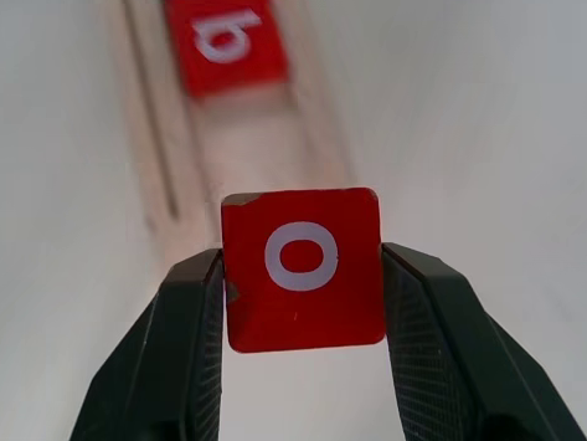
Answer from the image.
Please determine how far apart the surface at (150, 77) and the surface at (360, 44) are.
Answer: The surface at (150, 77) and the surface at (360, 44) are 2.7 in apart.
What's the depth of the surface at (360, 44) in this frame?
Answer: The surface at (360, 44) sits 6.3 in from the camera.
Please report the distance between the lens and the surface at (150, 77).
Answer: From the viewpoint of this photo, the surface at (150, 77) is 5.9 in away.
From the camera's viewpoint, is the surface at (533, 379) closer in than the surface at (143, 183)? Reply YES or NO.
Answer: YES.
Do you think the surface at (156, 301) or the surface at (308, 165) is closer to the camera?
Answer: Of the surface at (156, 301) and the surface at (308, 165), the shallower in depth is the surface at (156, 301).
The surface at (324, 63) — depth?
Answer: Seen from the camera, the surface at (324, 63) lies at a depth of 6.3 in.
